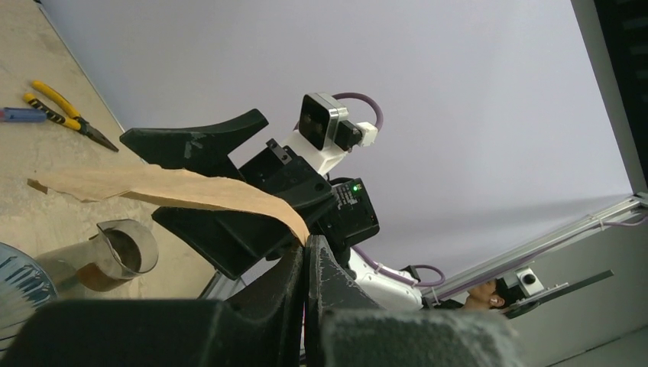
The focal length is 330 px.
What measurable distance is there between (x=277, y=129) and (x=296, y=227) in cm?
61.2

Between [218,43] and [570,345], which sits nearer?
[218,43]

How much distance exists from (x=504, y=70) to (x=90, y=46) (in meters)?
0.891

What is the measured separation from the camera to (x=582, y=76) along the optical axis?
2.224 ft

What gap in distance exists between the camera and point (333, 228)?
0.348 metres

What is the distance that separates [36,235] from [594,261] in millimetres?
3411

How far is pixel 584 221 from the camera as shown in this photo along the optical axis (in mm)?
752

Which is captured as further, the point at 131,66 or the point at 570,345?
the point at 570,345

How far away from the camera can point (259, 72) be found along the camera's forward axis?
706 mm

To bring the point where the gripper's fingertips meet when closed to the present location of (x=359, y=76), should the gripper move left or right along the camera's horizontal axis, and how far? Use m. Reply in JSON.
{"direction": "right", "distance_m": 0.073}

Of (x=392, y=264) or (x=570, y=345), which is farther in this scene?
(x=570, y=345)

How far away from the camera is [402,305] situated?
0.492 metres

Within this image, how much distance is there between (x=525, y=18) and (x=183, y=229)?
0.756 metres

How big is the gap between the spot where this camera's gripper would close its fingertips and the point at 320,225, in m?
0.193

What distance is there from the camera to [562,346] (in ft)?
9.439

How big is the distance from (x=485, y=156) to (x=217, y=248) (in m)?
0.674

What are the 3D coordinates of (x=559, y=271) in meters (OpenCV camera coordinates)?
(1.887, 0.699, 2.658)

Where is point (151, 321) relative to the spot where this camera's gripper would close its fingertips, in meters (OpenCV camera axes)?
(-0.009, -0.011, -0.116)

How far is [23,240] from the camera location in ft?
1.346

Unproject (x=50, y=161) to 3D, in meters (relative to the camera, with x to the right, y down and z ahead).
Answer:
(-0.429, -0.038, 0.498)

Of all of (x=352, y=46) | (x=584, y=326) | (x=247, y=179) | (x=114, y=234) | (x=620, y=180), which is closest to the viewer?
(x=247, y=179)

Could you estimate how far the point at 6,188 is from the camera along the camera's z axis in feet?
1.385

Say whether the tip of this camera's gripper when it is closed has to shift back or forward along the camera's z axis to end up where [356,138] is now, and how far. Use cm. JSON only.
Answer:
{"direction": "forward", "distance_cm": 14.5}

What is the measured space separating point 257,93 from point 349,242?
1.546 feet

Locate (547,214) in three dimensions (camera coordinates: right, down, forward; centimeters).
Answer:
(51.3, 6.6, 76.5)

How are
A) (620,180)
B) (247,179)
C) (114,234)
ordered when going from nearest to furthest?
(247,179)
(114,234)
(620,180)

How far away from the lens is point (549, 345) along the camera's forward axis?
2.879 m
